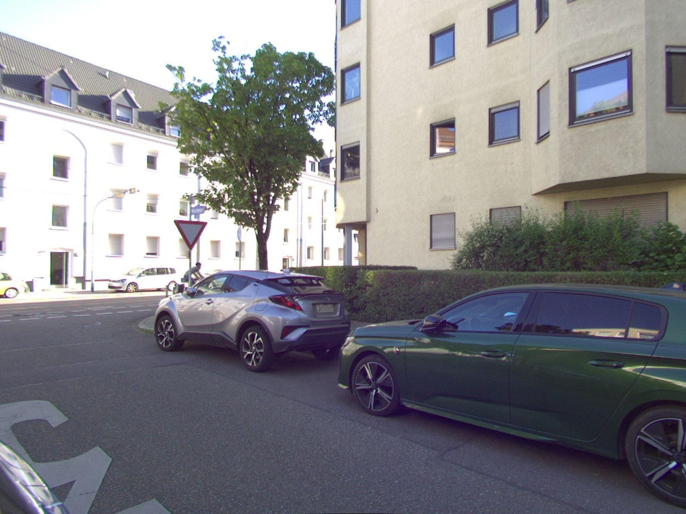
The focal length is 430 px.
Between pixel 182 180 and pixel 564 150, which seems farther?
pixel 182 180

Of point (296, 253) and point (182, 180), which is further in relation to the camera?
point (296, 253)

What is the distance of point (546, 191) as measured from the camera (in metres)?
10.2

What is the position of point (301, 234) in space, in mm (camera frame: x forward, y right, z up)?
(43678, -4189, 2182)

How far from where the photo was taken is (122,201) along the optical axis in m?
30.3

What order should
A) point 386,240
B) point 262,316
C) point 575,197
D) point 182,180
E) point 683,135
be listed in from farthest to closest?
point 182,180, point 386,240, point 575,197, point 683,135, point 262,316

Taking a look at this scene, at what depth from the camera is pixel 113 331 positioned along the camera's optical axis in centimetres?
1087

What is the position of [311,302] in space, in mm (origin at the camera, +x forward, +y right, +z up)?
(6517, -480, -671)

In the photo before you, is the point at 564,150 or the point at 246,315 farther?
the point at 564,150

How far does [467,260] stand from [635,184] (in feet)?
12.8

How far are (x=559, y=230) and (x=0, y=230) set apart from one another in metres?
28.9

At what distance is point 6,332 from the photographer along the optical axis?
33.6 ft

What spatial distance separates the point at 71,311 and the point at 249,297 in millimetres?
12608

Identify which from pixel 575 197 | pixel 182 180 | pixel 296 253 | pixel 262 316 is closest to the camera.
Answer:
pixel 262 316

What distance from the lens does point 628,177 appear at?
8.62 m

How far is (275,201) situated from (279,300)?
12.4 meters

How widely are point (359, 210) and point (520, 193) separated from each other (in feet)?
18.1

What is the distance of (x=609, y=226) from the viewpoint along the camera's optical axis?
26.4ft

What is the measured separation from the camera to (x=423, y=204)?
42.6ft

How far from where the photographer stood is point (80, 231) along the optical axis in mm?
28006

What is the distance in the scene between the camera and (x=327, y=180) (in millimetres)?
46915

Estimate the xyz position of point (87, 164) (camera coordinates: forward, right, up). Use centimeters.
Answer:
(2834, -1653, 585)

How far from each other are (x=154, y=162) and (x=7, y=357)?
27878mm
